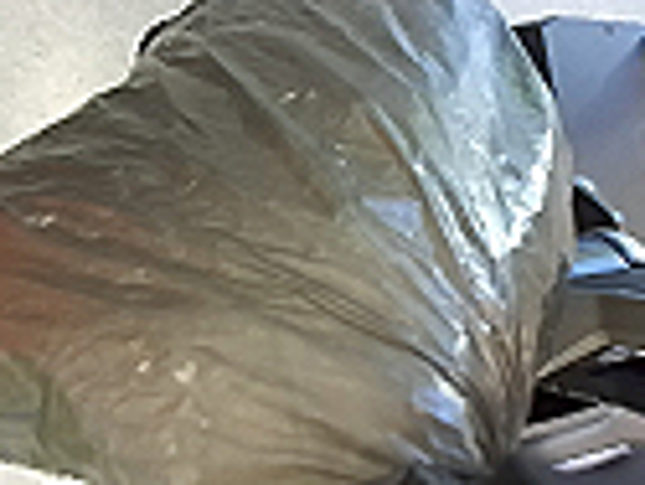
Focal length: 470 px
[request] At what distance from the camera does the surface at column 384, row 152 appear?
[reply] 5.8 inches.
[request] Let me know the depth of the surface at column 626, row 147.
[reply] 19.1 inches.
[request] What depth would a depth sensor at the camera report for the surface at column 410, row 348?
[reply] 4.8 inches.
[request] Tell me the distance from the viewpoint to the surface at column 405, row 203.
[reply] 5.4 inches.
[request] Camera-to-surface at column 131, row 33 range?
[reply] 29.3 inches.
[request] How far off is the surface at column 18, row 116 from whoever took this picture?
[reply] 27.8 inches.
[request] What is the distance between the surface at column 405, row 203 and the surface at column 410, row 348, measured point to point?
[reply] 1.7 inches.
